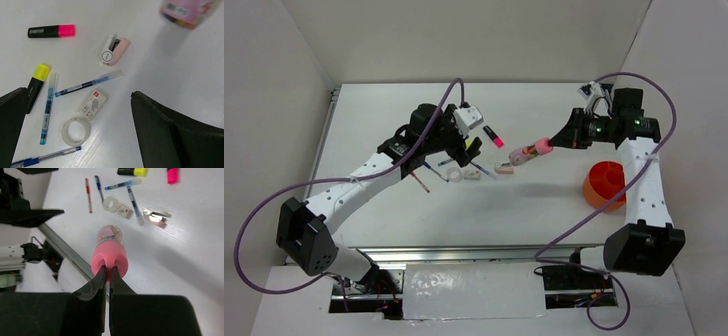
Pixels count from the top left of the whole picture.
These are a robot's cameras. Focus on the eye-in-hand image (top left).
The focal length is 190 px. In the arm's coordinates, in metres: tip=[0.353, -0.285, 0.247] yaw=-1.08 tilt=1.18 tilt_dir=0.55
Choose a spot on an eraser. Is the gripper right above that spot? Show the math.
Eraser: pixel (94, 103)
Going straight down, the gripper lands at: (100, 115)
Error right in the image: about -0.010 m
Error up in the image: about 0.021 m
Image right, in the arm's axes = (cos(yaw), sin(yaw)) = (cos(-1.08), sin(-1.08)) = (0.471, -0.882)
Image up, in the arm's axes = (-sin(yaw), cos(yaw)) = (0.882, 0.471)
Move = error right * image right + error up * image up = -0.010 * (0.471, -0.882) + 0.021 * (0.882, 0.471) = (0.014, 0.019) m
Goal = tip + move = (0.353, -0.285) + (0.014, 0.019) = (0.367, -0.266) m
Distance to move = sqrt(0.014^2 + 0.019^2) = 0.024 m
Lined up (within 0.02 m)? 0.024 >= 0.02, so no
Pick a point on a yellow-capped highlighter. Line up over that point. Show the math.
Yellow-capped highlighter: pixel (36, 81)
Going straight down, the gripper lands at: (100, 115)
Error right in the image: about -0.127 m
Error up in the image: about 0.066 m
Image right, in the arm's axes = (cos(yaw), sin(yaw)) = (cos(-1.08), sin(-1.08)) = (0.471, -0.882)
Image up, in the arm's axes = (-sin(yaw), cos(yaw)) = (0.882, 0.471)
Move = error right * image right + error up * image up = -0.127 * (0.471, -0.882) + 0.066 * (0.882, 0.471) = (-0.002, 0.143) m
Goal = tip + move = (0.353, -0.285) + (-0.002, 0.143) = (0.351, -0.142) m
Distance to move = sqrt((-0.002)^2 + 0.143^2) = 0.143 m
Lined up already (within 0.02 m)? 0.143 >= 0.02, so no
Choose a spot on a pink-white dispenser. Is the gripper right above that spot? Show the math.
Pink-white dispenser: pixel (115, 50)
Going straight down, the gripper lands at: (100, 115)
Error right in the image: about 0.034 m
Error up in the image: about 0.120 m
Image right, in the arm's axes = (cos(yaw), sin(yaw)) = (cos(-1.08), sin(-1.08)) = (0.471, -0.882)
Image up, in the arm's axes = (-sin(yaw), cos(yaw)) = (0.882, 0.471)
Move = error right * image right + error up * image up = 0.034 * (0.471, -0.882) + 0.120 * (0.882, 0.471) = (0.122, 0.027) m
Goal = tip + move = (0.353, -0.285) + (0.122, 0.027) = (0.475, -0.258) m
Distance to move = sqrt(0.122^2 + 0.027^2) = 0.125 m
Lined up (within 0.02 m)? 0.125 >= 0.02, so no
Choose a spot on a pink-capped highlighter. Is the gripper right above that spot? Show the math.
Pink-capped highlighter: pixel (51, 31)
Going straight down, the gripper lands at: (100, 115)
Error right in the image: about -0.100 m
Error up in the image: about 0.175 m
Image right, in the arm's axes = (cos(yaw), sin(yaw)) = (cos(-1.08), sin(-1.08)) = (0.471, -0.882)
Image up, in the arm's axes = (-sin(yaw), cos(yaw)) = (0.882, 0.471)
Move = error right * image right + error up * image up = -0.100 * (0.471, -0.882) + 0.175 * (0.882, 0.471) = (0.107, 0.171) m
Goal = tip + move = (0.353, -0.285) + (0.107, 0.171) = (0.460, -0.114) m
Distance to move = sqrt(0.107^2 + 0.171^2) = 0.202 m
Lined up (within 0.02 m)? 0.202 >= 0.02, so no
